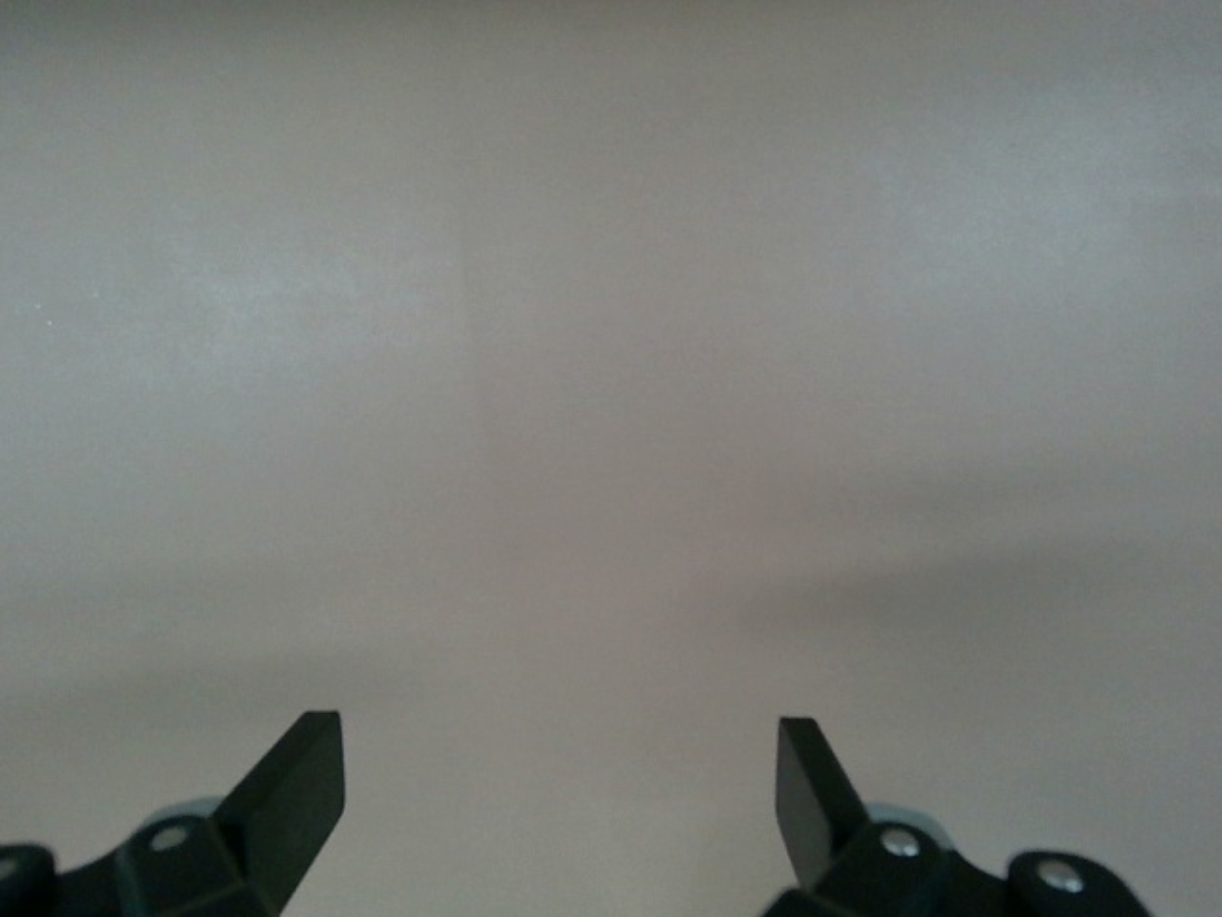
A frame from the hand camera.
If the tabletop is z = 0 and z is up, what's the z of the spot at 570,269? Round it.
0 inches

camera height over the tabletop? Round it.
21 inches

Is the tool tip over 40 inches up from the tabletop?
no

